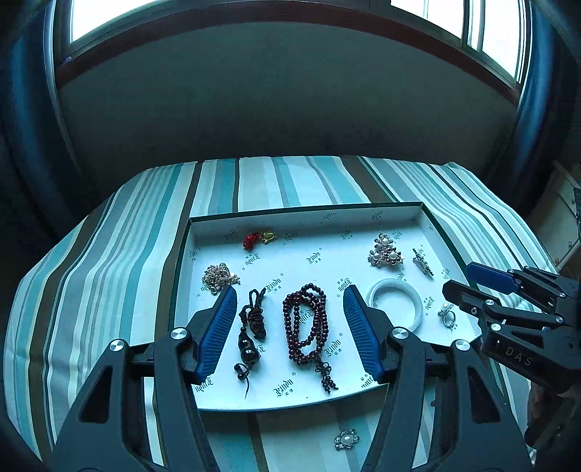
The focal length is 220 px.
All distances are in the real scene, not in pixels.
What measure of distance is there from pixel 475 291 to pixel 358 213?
0.188 m

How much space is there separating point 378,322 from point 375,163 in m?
0.465

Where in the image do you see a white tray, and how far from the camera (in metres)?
(305,214), 0.277 metres

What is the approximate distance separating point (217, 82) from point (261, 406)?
68.5 cm

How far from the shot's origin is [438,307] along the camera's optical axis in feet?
0.699

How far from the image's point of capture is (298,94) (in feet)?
1.825

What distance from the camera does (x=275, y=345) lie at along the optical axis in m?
0.190

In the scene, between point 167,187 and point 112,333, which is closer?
point 112,333

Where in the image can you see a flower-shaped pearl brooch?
(346, 439)

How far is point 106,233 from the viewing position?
0.298m

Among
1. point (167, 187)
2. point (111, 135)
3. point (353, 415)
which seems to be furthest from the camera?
point (111, 135)

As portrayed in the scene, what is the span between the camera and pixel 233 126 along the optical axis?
59.7cm

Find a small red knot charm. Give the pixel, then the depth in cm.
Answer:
[258,238], 27.2 cm

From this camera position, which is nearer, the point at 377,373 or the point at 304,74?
the point at 377,373

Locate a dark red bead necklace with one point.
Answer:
[307,322]

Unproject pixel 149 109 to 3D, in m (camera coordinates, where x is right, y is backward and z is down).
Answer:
(-0.418, -0.487, -0.374)

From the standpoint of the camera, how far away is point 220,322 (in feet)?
0.300

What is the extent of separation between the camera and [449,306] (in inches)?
7.77

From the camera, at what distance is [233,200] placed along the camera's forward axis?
339 mm

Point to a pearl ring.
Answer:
(447, 314)

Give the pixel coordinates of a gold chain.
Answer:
(219, 275)

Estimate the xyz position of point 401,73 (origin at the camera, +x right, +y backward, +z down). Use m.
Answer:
(0.361, -0.513, -0.523)

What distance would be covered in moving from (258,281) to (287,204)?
0.135 meters
